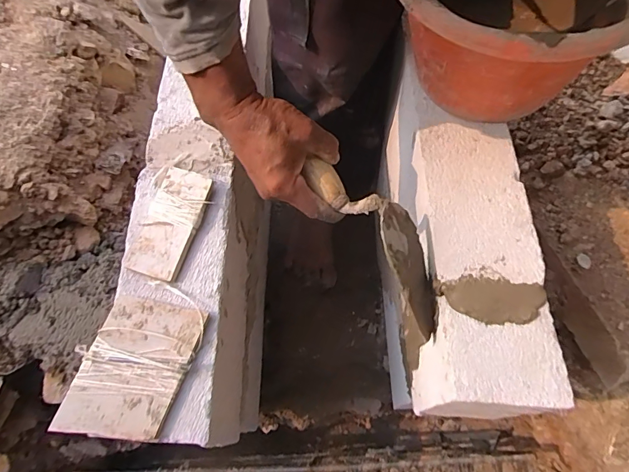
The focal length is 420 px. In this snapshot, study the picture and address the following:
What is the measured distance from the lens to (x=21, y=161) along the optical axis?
650 mm

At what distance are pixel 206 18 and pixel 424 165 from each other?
0.830 feet

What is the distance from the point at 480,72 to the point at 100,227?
67.1 centimetres

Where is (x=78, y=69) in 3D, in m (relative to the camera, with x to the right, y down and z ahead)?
(-0.436, -0.307, 0.772)

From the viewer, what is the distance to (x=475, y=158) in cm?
44.6

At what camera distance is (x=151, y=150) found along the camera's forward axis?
461mm

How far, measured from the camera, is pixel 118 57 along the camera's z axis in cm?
87.8

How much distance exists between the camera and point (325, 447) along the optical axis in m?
1.189

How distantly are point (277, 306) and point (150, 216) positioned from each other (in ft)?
1.398

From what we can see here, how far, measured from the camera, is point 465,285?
1.270ft

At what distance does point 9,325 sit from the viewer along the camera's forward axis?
61.8 cm

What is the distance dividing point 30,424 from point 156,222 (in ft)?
1.789

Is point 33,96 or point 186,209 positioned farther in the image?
point 33,96

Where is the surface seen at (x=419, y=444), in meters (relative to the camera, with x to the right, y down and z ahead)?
(0.291, 0.577, 1.176)

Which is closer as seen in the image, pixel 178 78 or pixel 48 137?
pixel 178 78

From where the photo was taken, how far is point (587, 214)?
0.665m

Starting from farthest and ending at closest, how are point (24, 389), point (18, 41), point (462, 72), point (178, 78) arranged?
point (18, 41) → point (24, 389) → point (178, 78) → point (462, 72)

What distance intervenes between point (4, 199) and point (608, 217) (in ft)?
3.032

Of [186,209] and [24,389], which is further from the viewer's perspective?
[24,389]

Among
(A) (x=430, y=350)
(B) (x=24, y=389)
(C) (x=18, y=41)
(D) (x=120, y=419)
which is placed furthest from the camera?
(C) (x=18, y=41)

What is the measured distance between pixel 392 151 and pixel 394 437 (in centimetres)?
90.4

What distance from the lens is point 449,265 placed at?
0.396 meters

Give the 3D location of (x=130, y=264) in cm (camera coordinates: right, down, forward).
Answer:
(-17.1, 2.7, 38.9)
